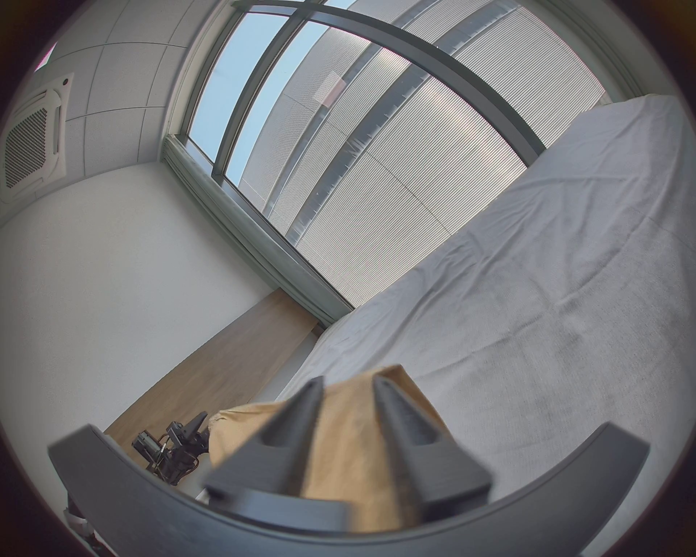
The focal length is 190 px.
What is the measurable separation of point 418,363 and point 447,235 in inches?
31.01

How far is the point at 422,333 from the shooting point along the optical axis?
0.40 metres

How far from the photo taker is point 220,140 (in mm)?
1232

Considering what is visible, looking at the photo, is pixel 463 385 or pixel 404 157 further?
pixel 404 157

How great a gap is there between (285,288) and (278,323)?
0.865ft

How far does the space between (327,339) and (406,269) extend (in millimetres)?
623

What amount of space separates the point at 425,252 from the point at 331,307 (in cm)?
68.8

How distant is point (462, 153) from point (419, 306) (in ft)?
2.60

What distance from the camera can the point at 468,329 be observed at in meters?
0.29

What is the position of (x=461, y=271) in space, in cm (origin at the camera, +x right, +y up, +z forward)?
(31.0, 2.0, 46.2)

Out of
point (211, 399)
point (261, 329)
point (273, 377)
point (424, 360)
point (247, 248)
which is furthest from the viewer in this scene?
point (247, 248)

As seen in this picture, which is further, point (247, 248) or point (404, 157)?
point (247, 248)

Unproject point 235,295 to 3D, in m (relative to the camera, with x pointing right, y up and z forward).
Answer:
(-0.778, -0.118, 1.179)

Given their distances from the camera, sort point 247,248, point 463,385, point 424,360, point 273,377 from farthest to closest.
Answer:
point 247,248, point 273,377, point 424,360, point 463,385

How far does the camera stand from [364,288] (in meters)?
1.22

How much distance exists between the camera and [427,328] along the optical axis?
1.303ft

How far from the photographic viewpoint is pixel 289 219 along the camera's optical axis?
125.8cm

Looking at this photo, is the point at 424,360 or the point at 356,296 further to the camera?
the point at 356,296

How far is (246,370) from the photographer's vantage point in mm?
876

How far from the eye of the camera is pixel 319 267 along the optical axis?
1.31 m

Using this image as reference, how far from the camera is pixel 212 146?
1293mm

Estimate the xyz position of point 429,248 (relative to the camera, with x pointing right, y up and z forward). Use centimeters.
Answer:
(43.9, 16.4, 95.8)

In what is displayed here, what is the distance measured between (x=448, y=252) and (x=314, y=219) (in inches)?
33.27
